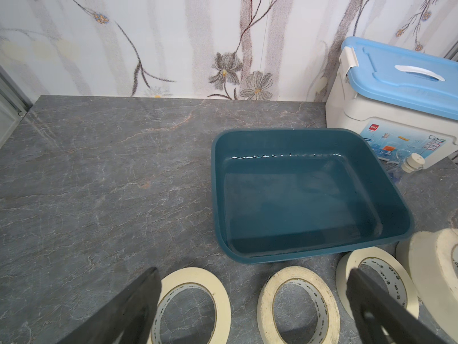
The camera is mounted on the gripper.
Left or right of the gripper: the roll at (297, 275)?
right
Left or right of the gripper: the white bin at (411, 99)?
right
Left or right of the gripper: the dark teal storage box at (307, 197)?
right
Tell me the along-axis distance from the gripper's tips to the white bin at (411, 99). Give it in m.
0.317m
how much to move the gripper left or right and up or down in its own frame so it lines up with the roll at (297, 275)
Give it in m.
right: 0.069m and down: 0.176m
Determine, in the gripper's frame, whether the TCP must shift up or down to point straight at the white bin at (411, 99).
up
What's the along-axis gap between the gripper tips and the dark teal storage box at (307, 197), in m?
0.275m
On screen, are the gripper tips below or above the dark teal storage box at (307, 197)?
below
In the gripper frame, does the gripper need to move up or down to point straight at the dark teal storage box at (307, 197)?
down
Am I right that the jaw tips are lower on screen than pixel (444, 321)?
no
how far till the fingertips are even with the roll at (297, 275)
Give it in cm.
13.0cm
